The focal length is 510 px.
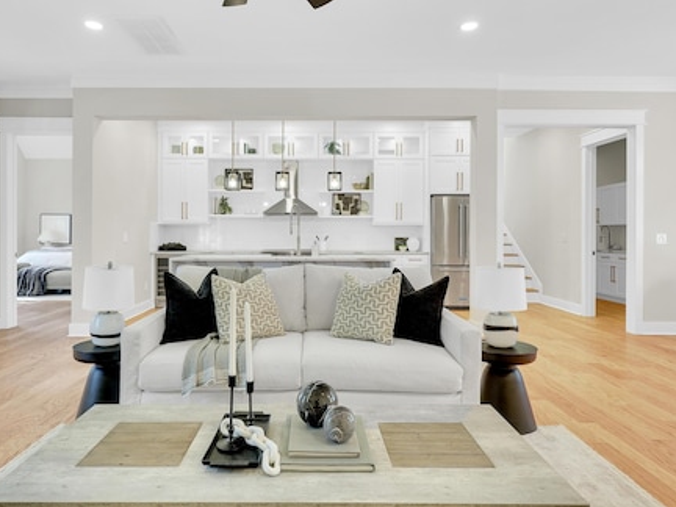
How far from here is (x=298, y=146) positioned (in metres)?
7.84

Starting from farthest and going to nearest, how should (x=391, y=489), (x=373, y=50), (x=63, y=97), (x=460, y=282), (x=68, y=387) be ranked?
1. (x=460, y=282)
2. (x=63, y=97)
3. (x=373, y=50)
4. (x=68, y=387)
5. (x=391, y=489)

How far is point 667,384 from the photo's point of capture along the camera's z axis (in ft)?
13.5

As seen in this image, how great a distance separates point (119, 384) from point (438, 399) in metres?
1.78

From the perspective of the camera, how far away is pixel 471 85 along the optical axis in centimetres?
545

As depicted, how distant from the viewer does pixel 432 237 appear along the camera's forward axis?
773 centimetres

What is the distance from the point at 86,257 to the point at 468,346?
4.22m

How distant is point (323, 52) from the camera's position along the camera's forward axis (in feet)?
15.7

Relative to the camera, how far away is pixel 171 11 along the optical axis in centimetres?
387

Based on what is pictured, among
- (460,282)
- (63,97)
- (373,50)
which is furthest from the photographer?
(460,282)

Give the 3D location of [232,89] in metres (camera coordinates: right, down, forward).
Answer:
(-1.15, -1.77, 5.34)

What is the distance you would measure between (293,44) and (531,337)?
3.95 meters

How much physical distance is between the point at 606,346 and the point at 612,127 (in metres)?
2.48

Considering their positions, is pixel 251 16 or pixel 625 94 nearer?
pixel 251 16

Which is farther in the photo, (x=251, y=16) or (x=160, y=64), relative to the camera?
(x=160, y=64)

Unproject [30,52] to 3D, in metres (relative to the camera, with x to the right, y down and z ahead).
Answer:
(-2.97, -1.94, 4.64)

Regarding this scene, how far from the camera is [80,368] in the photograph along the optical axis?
4149 mm

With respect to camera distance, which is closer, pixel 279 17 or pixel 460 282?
pixel 279 17

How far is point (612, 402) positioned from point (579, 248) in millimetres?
3980

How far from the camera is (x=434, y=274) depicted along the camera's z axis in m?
7.73

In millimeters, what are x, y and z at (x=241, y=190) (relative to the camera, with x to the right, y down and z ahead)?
(-1501, -987, 7742)

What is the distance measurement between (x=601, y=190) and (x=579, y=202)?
9.61 feet

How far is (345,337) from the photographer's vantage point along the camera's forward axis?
3.14m
